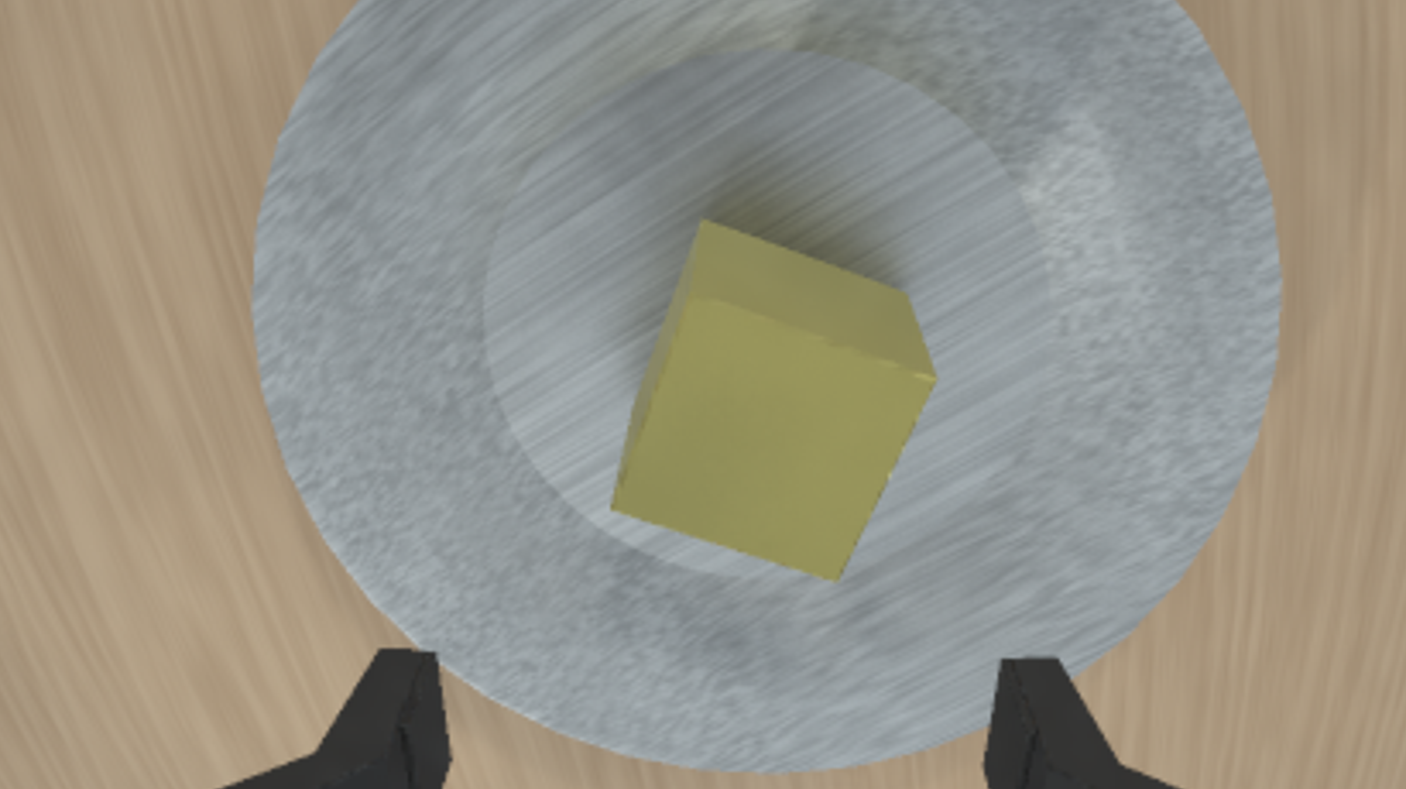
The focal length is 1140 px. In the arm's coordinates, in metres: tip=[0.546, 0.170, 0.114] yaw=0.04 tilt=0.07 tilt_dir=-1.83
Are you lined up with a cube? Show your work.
Cube: pixel (773, 403)
Where the gripper would land: (730, 457)
Gap right in the image ≈ 0.007 m
Gap up in the image ≈ 0.011 m
Image right, in the arm's axes = (cos(yaw), sin(yaw)) = (cos(0.04), sin(0.04)) = (0.999, 0.040)
Image up, in the arm's axes = (-sin(yaw), cos(yaw)) = (-0.040, 0.999)
Move = gap right × image right + gap up × image up = 0.007 × (0.999, 0.040) + 0.011 × (-0.040, 0.999) = (0.007, 0.011) m
Goal = tip + move = (0.546, 0.170) + (0.007, 0.011) = (0.553, 0.181) m
Distance to move = √(0.007² + 0.011²) = 0.013 m
Lined up (within 0.02 m)? 0.013 < 0.02, so yes
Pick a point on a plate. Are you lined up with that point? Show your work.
Plate: pixel (824, 125)
Where the gripper would land: (730, 457)
Gap right in the image ≈ 0.017 m
Gap up in the image ≈ 0.049 m
Image right, in the arm's axes = (cos(yaw), sin(yaw)) = (cos(0.04), sin(0.04)) = (0.999, 0.040)
Image up, in the arm's axes = (-sin(yaw), cos(yaw)) = (-0.040, 0.999)
Move = gap right × image right + gap up × image up = 0.017 × (0.999, 0.040) + 0.049 × (-0.040, 0.999) = (0.015, 0.050) m
Goal = tip + move = (0.546, 0.170) + (0.015, 0.050) = (0.561, 0.220) m
Distance to move = √(0.015² + 0.050²) = 0.052 m
Lined up (within 0.02 m)? 0.052 ≥ 0.02, so no
